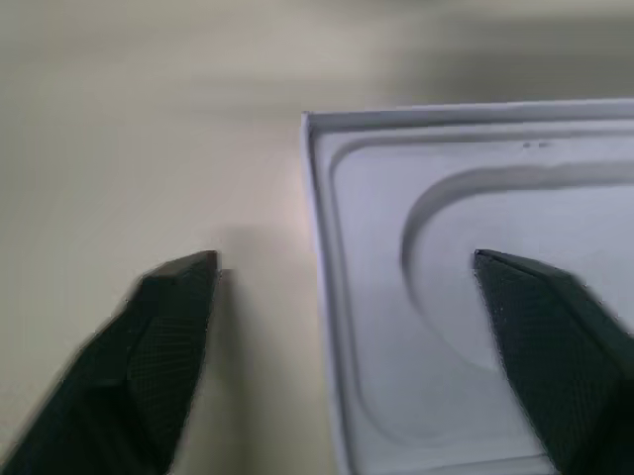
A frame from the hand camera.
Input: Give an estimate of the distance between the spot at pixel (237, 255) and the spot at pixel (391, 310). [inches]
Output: 1.7 inches
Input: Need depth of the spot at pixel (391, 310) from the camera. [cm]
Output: 9.7 centimeters
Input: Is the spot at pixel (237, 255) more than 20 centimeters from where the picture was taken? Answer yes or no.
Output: no
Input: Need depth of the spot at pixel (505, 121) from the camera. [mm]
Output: 116 millimeters
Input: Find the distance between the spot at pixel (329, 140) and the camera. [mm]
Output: 108 millimeters
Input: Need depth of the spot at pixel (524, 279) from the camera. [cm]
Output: 7.9 centimeters
